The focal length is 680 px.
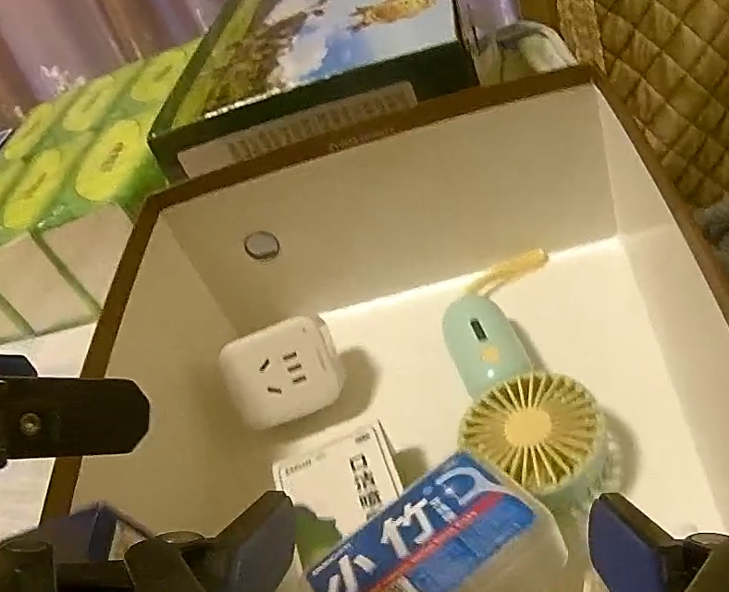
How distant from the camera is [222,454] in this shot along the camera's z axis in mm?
359

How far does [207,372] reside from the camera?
1.224 ft

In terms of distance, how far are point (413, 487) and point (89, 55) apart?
1.592 meters

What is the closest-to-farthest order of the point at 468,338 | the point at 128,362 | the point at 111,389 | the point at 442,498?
the point at 111,389 < the point at 442,498 < the point at 128,362 < the point at 468,338

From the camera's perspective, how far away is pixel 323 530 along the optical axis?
27.8 centimetres

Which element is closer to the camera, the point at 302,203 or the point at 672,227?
the point at 672,227

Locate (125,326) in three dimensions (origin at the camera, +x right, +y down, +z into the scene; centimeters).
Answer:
(-11.0, 1.3, 30.6)

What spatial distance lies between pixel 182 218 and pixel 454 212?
14.7cm

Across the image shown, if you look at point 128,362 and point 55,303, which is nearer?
point 128,362

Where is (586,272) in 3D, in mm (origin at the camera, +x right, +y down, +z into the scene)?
(121, -14, 367)

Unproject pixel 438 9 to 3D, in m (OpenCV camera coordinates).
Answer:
(0.040, -0.171, 0.387)

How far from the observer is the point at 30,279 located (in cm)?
48.4

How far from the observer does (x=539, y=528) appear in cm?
21.7

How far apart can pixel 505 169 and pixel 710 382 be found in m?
0.162

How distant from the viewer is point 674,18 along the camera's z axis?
468mm

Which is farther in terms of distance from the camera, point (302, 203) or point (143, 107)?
point (143, 107)

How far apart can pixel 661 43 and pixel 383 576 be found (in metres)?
0.455

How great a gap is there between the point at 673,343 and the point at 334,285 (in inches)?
7.66

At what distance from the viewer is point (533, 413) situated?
10.97 inches

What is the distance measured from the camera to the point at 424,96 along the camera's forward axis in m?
0.374

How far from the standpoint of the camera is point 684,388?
285 mm

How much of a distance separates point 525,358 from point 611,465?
0.064 meters

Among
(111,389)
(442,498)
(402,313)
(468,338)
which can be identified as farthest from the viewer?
(402,313)
